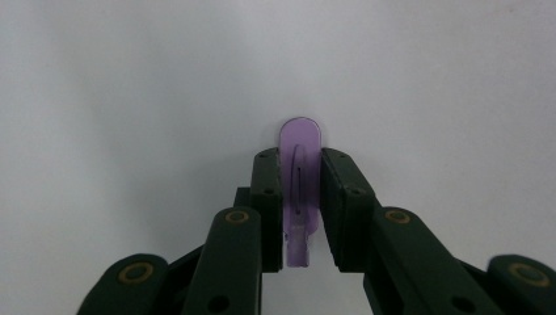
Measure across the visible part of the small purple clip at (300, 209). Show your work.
Real size ≈ 5.0 cm
Opposite edges: (300, 118), (300, 265)
Apparent size = 265 - 118 = 147 px
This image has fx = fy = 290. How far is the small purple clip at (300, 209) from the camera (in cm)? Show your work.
Distance from the camera = focal length × real size / apparent size = 290 × 5.0 / 147 = 9.9 cm
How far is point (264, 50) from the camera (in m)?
0.103
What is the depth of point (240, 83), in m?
0.105
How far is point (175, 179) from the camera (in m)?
0.111
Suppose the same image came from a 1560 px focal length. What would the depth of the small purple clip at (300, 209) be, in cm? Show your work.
Distance from the camera = focal length × real size / apparent size = 1560 × 5.0 / 147 = 53.1 cm
